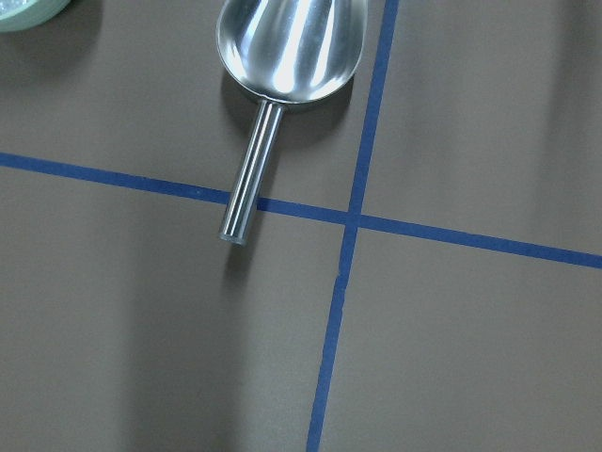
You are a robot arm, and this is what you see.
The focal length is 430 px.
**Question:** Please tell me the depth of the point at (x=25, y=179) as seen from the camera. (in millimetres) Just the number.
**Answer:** 327

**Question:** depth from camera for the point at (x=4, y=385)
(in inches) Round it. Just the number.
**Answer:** 13

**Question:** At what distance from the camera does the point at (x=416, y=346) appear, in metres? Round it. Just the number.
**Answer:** 0.33

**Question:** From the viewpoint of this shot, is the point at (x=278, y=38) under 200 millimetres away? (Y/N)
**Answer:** N

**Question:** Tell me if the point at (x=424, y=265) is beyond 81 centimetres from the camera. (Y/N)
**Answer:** N

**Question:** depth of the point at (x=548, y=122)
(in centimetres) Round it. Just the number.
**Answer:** 33

